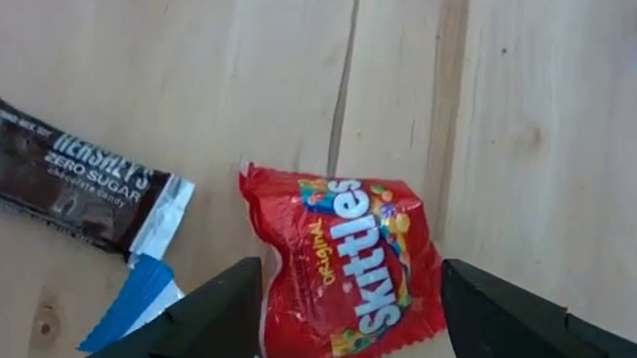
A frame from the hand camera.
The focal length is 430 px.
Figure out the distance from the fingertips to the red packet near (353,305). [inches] 0.9 in
